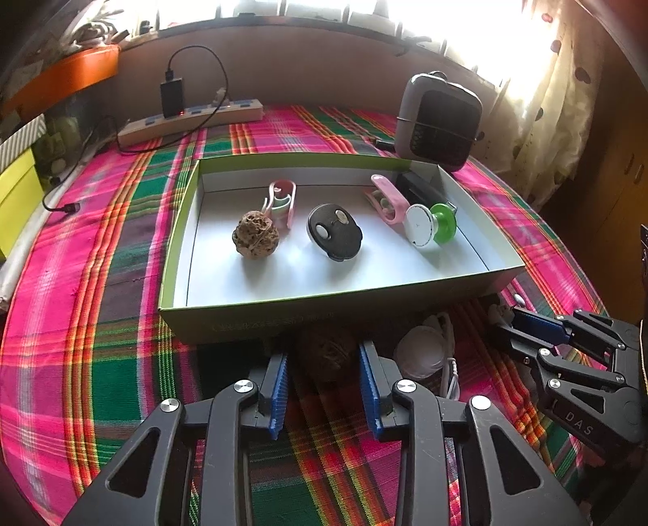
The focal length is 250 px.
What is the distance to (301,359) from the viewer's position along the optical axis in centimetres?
11.6

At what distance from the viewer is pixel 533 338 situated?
113mm

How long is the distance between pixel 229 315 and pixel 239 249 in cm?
5.2

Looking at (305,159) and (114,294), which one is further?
(305,159)

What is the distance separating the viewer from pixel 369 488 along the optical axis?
8.5 centimetres

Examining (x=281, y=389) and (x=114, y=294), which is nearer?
(x=281, y=389)

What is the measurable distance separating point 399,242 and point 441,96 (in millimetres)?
218

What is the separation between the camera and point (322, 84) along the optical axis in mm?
439

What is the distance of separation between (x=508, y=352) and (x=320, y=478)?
136mm

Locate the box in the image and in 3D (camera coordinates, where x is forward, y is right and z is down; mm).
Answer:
(324, 320), at (122, 0, 22)

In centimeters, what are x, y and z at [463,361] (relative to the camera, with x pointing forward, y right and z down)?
(13.4, 8.8, 5.4)

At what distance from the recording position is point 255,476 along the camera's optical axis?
0.272 feet

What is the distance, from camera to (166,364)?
108 millimetres

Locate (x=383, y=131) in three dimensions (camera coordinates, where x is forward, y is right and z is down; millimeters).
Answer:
(397, 111, -265)

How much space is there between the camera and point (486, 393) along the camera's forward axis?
12.0 centimetres

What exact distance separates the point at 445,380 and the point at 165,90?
1.608 feet

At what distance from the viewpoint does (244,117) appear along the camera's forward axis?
0.33 meters

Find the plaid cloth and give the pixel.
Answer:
(101, 324)
